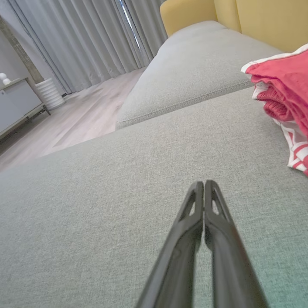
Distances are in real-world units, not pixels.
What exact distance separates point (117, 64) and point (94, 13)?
27.47 inches

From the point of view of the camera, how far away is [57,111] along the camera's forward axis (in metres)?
3.113

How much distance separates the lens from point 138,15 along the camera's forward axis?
329.6 cm

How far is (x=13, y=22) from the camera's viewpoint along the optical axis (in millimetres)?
3411

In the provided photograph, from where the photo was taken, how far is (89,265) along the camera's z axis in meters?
0.184

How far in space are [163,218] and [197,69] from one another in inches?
22.43

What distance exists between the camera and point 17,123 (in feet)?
8.547

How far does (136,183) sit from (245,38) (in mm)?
877

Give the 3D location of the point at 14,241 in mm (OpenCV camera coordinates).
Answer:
(-149, 95, 258)

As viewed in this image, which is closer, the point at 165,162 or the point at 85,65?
the point at 165,162

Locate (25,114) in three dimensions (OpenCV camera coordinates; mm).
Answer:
(-1396, -432, 2733)

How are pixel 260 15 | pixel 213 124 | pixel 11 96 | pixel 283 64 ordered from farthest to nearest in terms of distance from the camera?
pixel 11 96 > pixel 260 15 > pixel 213 124 > pixel 283 64

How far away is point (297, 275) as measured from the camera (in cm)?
10.8

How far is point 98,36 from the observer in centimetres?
355.0

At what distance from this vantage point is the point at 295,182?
15.6 centimetres

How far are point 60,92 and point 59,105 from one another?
69.0cm

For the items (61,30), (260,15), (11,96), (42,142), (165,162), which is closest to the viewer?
(165,162)

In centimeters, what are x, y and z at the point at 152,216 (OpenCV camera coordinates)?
(-0.1, 5.7, 19.4)

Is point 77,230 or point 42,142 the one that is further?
point 42,142

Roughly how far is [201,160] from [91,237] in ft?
0.426

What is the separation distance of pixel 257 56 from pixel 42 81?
131.48 inches

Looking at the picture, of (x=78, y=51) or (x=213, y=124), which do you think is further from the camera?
(x=78, y=51)

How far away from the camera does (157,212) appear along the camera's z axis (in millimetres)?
196
